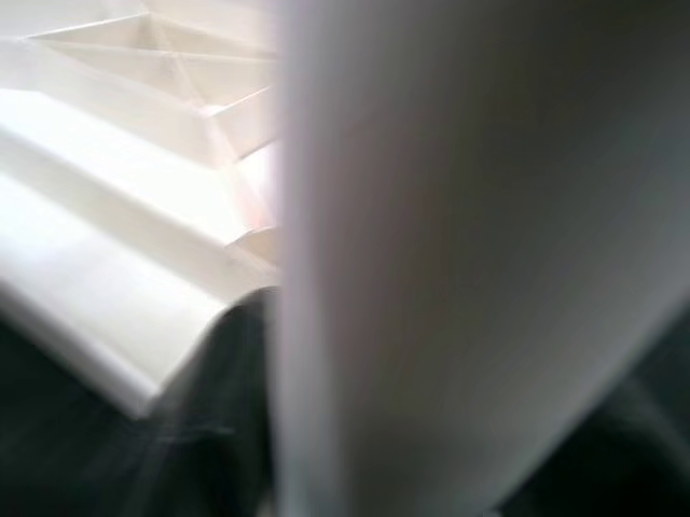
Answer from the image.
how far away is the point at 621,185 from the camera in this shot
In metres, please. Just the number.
0.045
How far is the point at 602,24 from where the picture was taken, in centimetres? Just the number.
4.0
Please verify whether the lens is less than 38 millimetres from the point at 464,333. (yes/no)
No.
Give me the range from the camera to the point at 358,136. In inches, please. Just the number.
2.4
